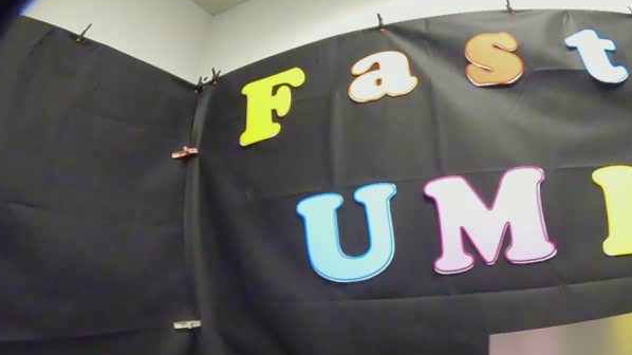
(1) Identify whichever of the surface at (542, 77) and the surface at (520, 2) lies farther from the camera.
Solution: surface at (520, 2)
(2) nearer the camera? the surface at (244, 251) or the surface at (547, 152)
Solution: surface at (547, 152)
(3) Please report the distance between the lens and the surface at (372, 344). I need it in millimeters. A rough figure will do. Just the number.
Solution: 908
